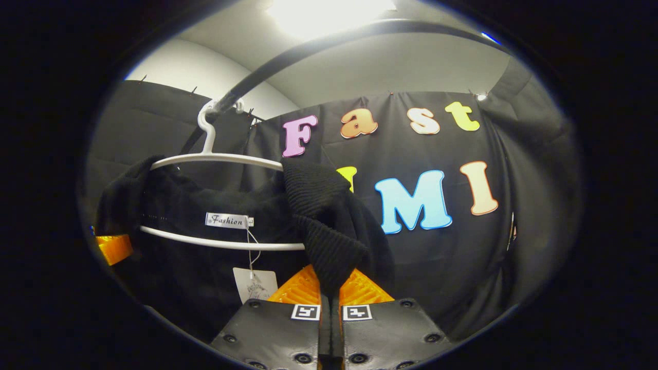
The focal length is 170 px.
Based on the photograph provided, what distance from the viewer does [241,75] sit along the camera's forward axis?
1.509m

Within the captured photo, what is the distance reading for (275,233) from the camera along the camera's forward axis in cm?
15.3

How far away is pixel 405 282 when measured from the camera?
0.566m

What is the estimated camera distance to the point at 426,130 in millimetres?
738

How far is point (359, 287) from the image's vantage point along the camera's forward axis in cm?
8.9

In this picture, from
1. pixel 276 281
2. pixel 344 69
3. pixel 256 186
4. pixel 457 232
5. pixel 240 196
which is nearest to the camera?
pixel 276 281

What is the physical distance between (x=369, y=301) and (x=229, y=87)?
248.3 cm

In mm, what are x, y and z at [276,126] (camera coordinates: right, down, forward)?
(-404, -539, 1120)

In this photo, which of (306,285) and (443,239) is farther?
(443,239)

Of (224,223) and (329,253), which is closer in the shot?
(329,253)

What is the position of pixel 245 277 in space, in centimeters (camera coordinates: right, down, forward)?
(-9.1, 10.8, 13.5)

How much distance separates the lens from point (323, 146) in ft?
3.084

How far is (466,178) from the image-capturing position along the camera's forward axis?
587 mm

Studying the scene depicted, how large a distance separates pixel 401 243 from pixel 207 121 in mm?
767

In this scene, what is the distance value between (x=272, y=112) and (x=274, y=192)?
2458mm

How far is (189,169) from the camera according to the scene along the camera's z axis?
2.264ft

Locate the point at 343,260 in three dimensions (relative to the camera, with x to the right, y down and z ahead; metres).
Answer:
(0.009, 0.053, 0.099)

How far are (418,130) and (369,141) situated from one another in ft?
0.958

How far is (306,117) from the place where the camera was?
3.460ft

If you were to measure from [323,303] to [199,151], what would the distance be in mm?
1110

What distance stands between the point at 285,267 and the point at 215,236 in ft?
0.269

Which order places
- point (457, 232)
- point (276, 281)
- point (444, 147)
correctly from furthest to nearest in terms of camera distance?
1. point (444, 147)
2. point (457, 232)
3. point (276, 281)

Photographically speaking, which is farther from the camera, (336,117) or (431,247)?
(336,117)
